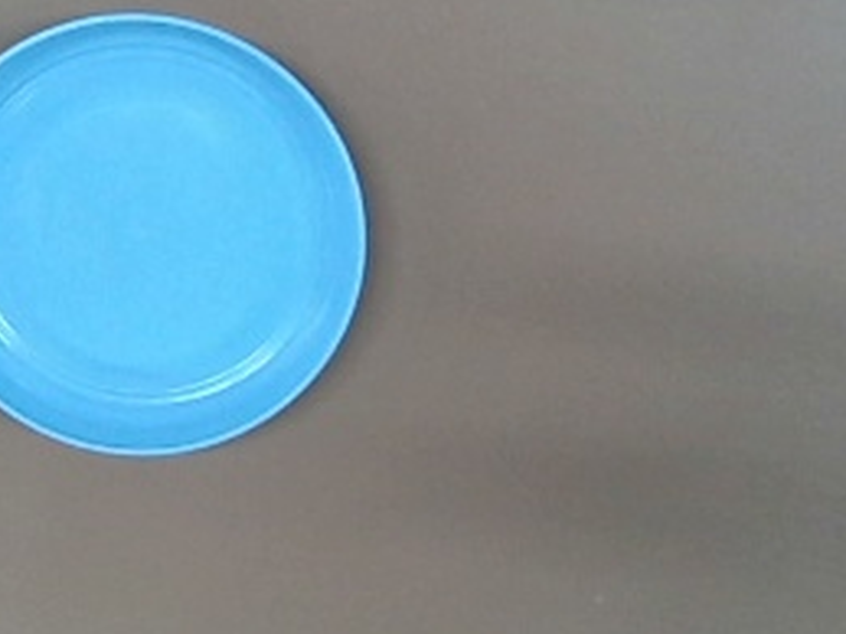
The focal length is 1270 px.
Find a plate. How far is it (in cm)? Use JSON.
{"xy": [142, 246], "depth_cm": 56.9}
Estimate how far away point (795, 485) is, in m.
0.61
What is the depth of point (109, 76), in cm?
55.0
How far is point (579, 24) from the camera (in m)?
0.56
